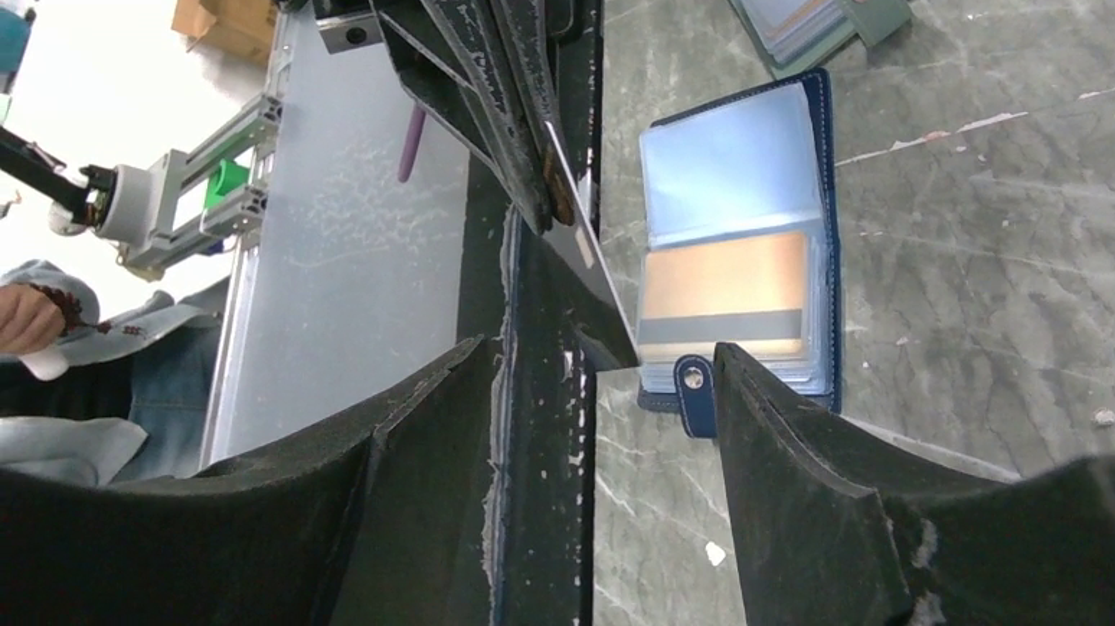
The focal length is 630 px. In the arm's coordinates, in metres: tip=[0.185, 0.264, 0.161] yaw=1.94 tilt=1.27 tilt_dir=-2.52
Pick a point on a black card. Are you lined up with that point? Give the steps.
Black card: at (594, 279)
Spot straight below the gripper: (837, 408)
Offset right in the image ≈ -0.007 m
Offset up in the image ≈ 0.022 m
Image right, in the arm's axes = (cos(yaw), sin(yaw)) = (cos(1.94), sin(1.94)) = (-0.361, 0.933)
Image up, in the arm's axes = (-sin(yaw), cos(yaw)) = (-0.933, -0.361)
Move = offset right * image right + offset up * image up = -0.007 * (-0.361, 0.933) + 0.022 * (-0.933, -0.361) = (-0.018, -0.014) m
New position = tip + move = (0.185, 0.264) + (-0.018, -0.014) = (0.167, 0.250) m
Distance to move = sqrt((-0.018)^2 + (-0.014)^2) = 0.023 m
Lined up (within 0.02 m)? 0.023 >= 0.02, so no
